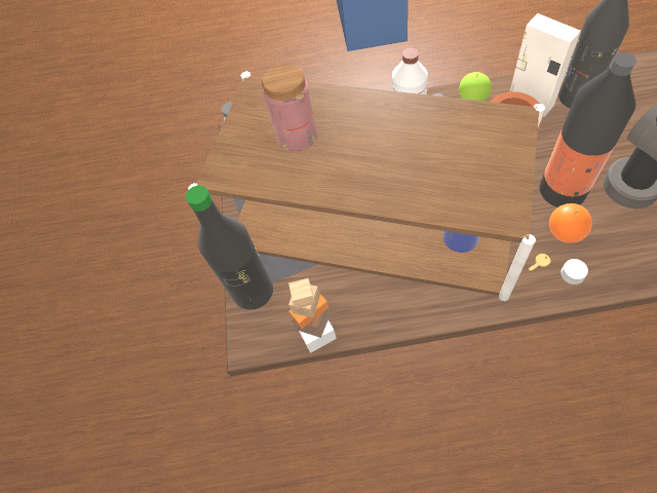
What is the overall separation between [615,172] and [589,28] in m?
0.27

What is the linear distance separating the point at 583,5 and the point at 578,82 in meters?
1.46

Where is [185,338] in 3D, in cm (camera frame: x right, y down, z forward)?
(-44.0, 28.4, 161.2)

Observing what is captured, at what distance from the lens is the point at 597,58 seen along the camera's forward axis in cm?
94.9

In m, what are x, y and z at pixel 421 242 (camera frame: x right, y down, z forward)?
(0.171, -0.006, 0.938)

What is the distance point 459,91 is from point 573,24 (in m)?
1.39

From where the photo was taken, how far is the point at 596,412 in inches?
53.59

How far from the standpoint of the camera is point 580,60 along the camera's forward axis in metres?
0.97

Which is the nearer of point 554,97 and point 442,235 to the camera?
point 442,235

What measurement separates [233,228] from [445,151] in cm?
34.7

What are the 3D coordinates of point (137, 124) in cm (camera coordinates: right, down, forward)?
(-76.0, -48.4, 209.0)

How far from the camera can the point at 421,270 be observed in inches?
35.85

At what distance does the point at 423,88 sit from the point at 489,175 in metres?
0.31

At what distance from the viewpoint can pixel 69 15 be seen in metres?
2.50

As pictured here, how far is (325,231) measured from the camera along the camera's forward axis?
3.194ft

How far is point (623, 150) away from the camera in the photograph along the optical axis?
1002 mm

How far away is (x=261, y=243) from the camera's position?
97.7 centimetres

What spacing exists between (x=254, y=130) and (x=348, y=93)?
0.572ft

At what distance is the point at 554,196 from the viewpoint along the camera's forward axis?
0.94 meters
